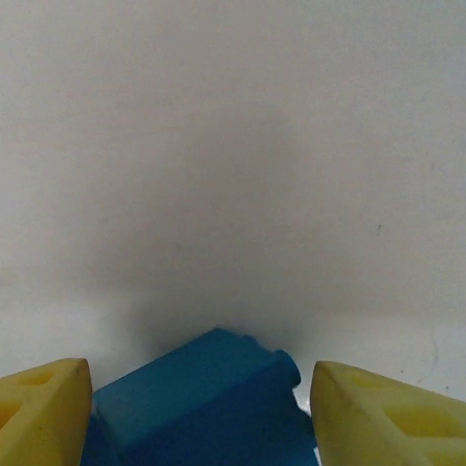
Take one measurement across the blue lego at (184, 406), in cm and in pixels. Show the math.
Physical size: about 4.6 cm
Edge pixels: (95, 406), (298, 406)
Size in pixels = 298 - 95 = 203 px
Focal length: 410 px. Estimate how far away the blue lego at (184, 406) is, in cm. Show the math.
Distance = focal length * physical size / size in pixels = 410 * 4.6 / 203 = 9.3 cm
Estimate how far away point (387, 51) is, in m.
0.100
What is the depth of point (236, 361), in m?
0.095
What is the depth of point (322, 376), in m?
0.088
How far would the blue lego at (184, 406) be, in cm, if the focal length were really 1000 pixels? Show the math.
Distance = focal length * physical size / size in pixels = 1000 * 4.6 / 203 = 22.7 cm
